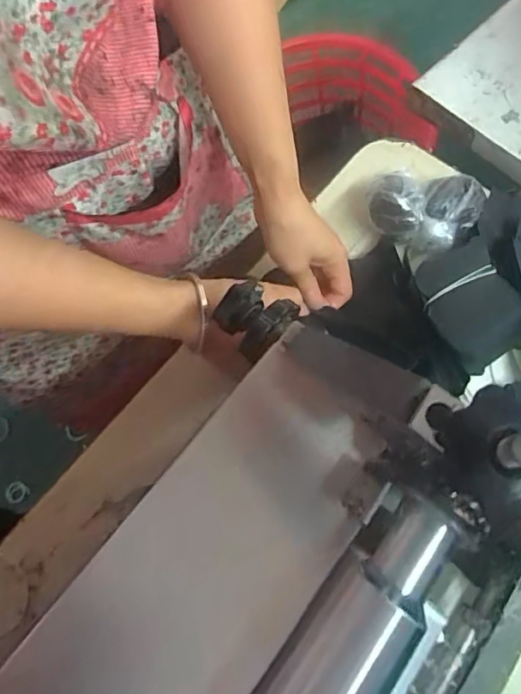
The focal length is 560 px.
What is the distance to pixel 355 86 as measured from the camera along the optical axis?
120.6 cm

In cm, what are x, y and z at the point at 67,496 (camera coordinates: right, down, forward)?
(-14.8, 10.7, 54.5)

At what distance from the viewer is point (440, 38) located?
1470 millimetres

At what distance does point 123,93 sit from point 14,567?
0.392 m

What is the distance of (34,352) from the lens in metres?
0.573

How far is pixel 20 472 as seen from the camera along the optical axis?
131.7 cm

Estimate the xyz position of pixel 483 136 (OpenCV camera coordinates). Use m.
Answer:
(0.240, -0.230, 0.531)

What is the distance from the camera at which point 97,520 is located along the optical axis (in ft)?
1.756

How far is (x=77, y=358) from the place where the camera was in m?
0.620

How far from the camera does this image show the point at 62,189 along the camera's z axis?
1.369 ft

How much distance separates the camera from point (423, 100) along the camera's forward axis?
0.581 meters

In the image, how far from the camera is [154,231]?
46.3 cm

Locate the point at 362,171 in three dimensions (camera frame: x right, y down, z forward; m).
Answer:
(0.108, -0.191, 0.554)

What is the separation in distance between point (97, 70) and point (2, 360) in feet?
1.012
